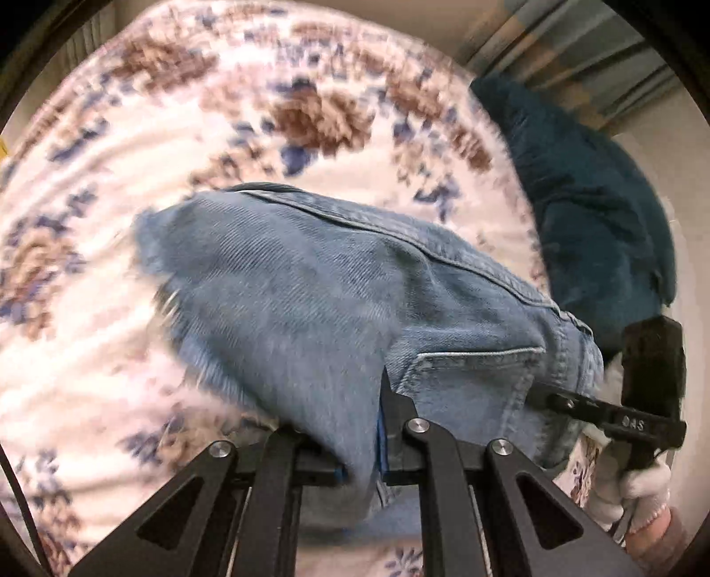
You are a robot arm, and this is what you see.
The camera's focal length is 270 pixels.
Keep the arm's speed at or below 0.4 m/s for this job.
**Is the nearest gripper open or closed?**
Closed, pinching the fabric

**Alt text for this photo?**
A black gripper holds a light blue denim garment with a frayed edge above floral fabric.

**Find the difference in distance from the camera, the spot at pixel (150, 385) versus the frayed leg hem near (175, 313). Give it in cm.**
10.1

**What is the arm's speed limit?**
The arm's speed limit is 0.4 m/s.

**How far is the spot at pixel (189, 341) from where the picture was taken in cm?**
8.5

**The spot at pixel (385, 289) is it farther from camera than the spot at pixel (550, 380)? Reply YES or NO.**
NO.

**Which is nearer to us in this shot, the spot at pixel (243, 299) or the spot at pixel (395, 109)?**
spot at pixel (243, 299)

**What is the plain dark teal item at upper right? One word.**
Pillow

